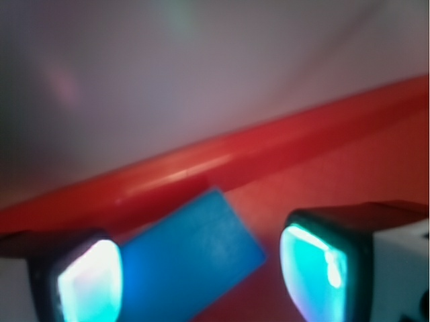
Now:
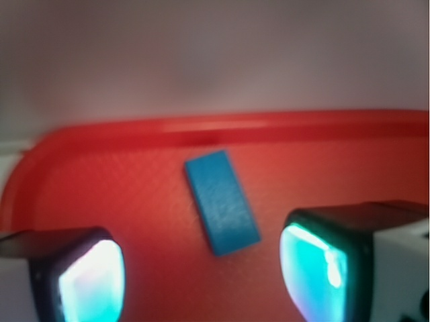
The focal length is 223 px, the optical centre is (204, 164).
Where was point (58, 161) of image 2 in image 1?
out of view
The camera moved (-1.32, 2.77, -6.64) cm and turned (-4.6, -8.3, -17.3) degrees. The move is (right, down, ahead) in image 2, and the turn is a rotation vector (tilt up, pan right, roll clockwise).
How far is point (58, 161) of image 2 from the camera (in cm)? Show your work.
In image 1: out of view, so can't triangulate
Depth by eye: about 14.3 cm
